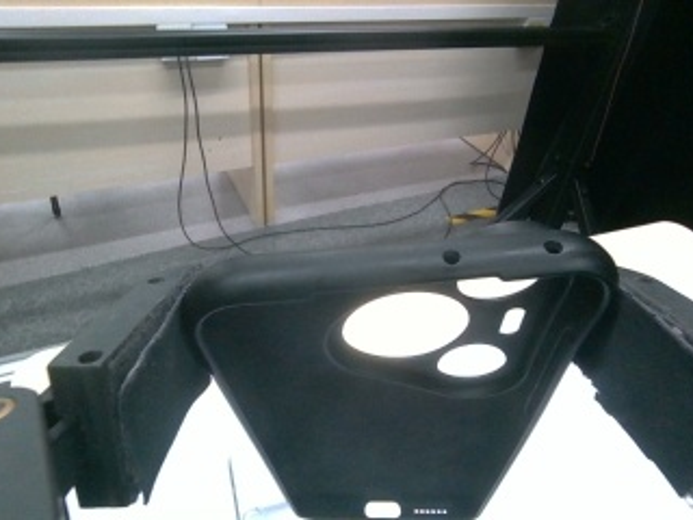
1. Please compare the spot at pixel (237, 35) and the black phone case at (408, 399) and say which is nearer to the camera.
Looks like the black phone case at (408, 399).
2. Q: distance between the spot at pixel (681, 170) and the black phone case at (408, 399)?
Close to 1.49 m.
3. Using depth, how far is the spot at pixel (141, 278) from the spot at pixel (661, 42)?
Around 1.61 m.
